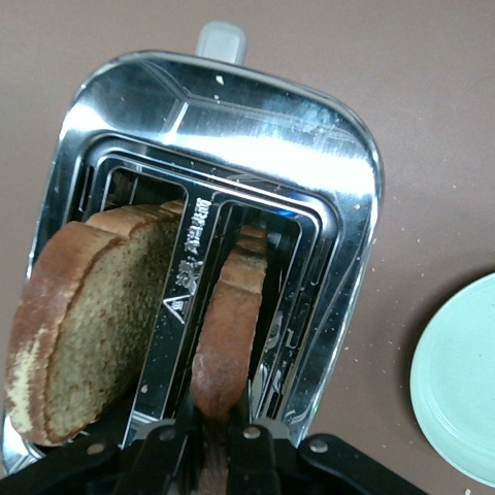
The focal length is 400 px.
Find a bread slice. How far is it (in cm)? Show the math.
Position in the image: (88, 308)
Opposite edges: (50, 445), (114, 210)
Apparent span = √((114 - 50)² + (445 - 210)²) = 244 px
True span ≈ 10.1 cm
Depth = focal length × true span / apparent span = 400 × 10.1 / 244 = 16.6 cm
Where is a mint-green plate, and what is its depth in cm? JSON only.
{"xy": [491, 375], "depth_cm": 34.2}
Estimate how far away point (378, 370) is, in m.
0.360
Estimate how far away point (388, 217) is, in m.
0.340
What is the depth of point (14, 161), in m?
0.371
